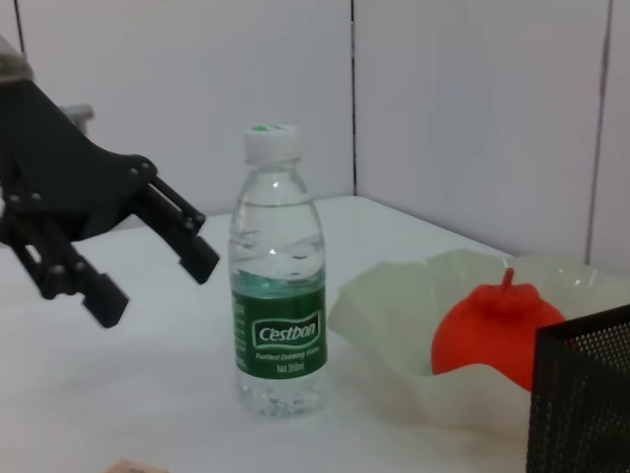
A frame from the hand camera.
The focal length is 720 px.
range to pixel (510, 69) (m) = 0.724
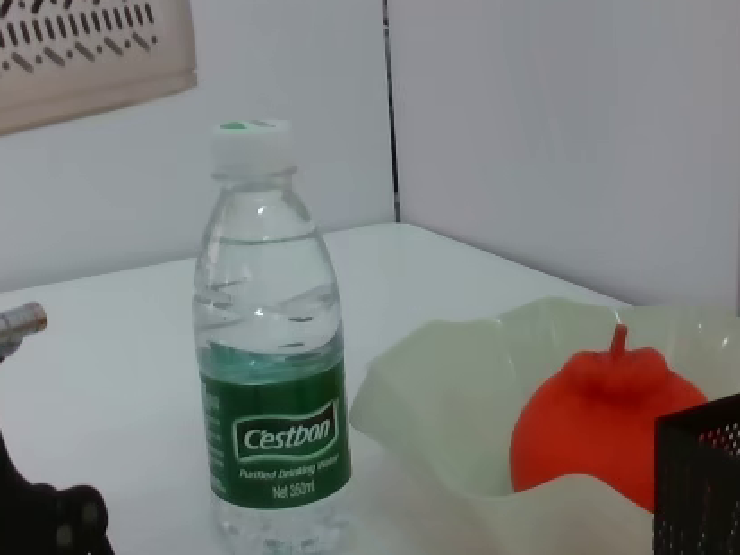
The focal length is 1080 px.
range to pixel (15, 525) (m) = 0.274
